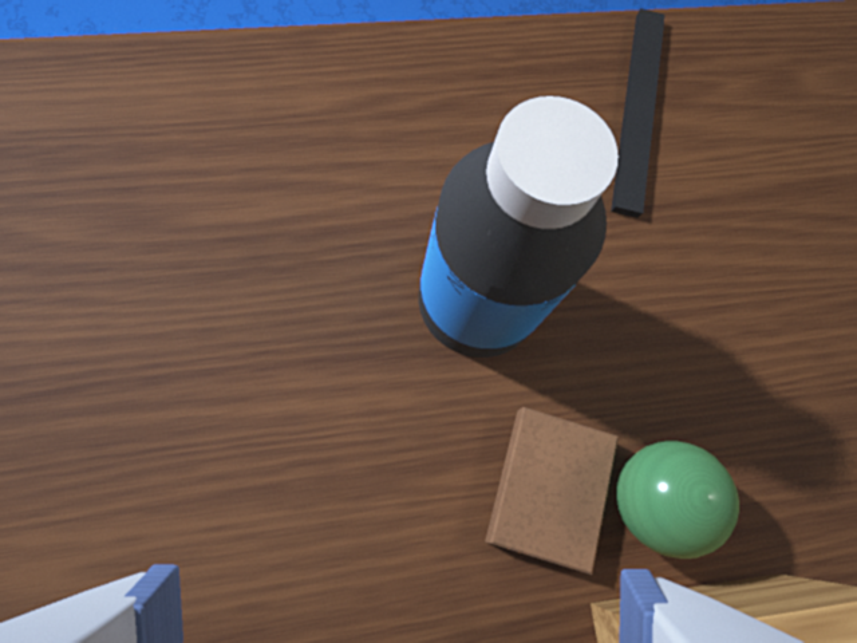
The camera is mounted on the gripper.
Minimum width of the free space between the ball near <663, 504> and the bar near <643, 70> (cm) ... 10.1
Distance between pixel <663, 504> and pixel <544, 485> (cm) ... 4.1
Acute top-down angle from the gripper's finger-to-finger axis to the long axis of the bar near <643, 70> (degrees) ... 78
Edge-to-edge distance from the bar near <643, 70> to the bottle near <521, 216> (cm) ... 4.9
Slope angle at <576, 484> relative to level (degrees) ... 0
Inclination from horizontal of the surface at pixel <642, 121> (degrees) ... 0
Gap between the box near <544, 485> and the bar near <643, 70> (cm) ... 9.9
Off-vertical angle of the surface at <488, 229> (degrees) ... 29
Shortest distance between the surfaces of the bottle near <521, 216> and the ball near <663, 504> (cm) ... 5.8
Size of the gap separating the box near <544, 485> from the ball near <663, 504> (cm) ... 0.3
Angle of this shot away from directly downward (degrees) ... 18
